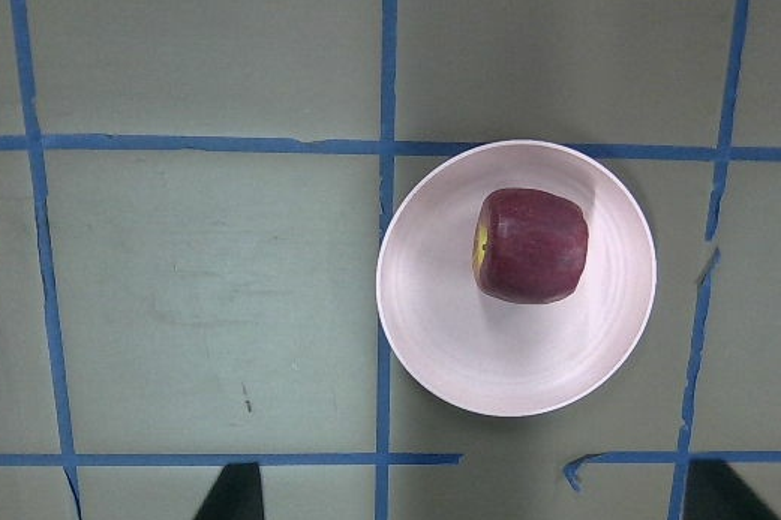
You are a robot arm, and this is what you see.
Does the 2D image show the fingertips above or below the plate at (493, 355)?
below
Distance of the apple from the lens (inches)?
17.0 in
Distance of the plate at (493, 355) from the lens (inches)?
20.8 in
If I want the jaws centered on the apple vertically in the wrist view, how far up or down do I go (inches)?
up 0.8 in
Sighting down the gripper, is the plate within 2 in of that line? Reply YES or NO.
NO
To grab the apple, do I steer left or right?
right
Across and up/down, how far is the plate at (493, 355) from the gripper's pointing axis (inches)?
right 1.4 in, down 2.9 in
